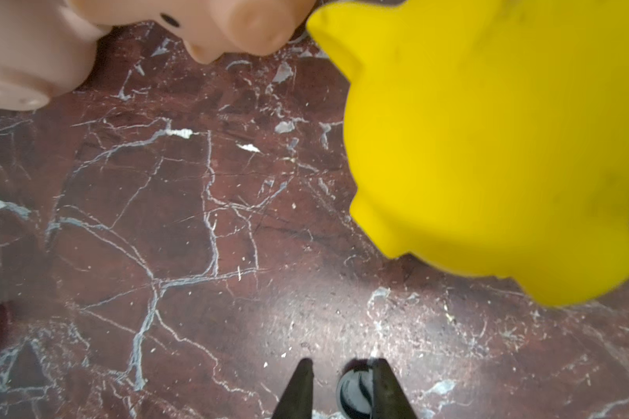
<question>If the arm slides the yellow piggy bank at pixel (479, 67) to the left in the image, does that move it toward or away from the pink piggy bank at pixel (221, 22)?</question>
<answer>toward</answer>
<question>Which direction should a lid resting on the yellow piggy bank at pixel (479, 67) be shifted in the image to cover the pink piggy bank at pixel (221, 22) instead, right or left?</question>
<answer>left</answer>
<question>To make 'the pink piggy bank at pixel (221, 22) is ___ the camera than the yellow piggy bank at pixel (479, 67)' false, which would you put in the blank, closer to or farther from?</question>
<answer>closer to</answer>
